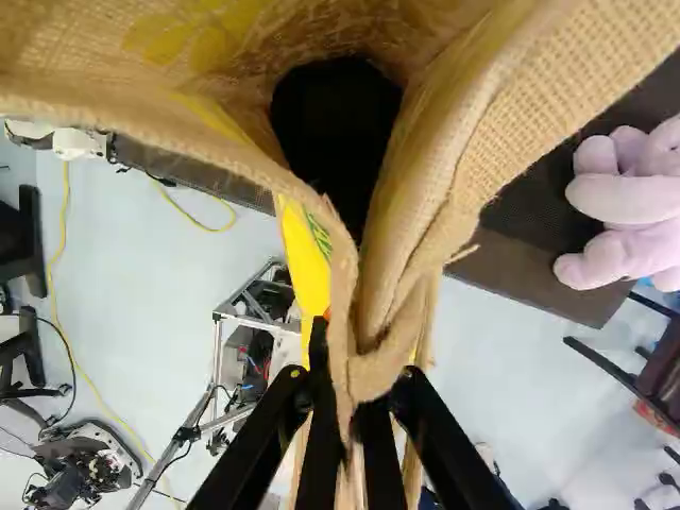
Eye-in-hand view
| depth at the point at (215, 264) (meters) | 1.2 |
| distance from the point at (215, 264) to the point at (270, 472) (meters) | 1.3 |
| camera range to the point at (323, 403) (meters) | 0.1 |
| the point at (270, 472) z-depth (meters) | 0.1 |
| sensor-to-point at (165, 192) distance (meters) | 1.1 |
| the point at (486, 446) camera range (meters) | 1.6 |
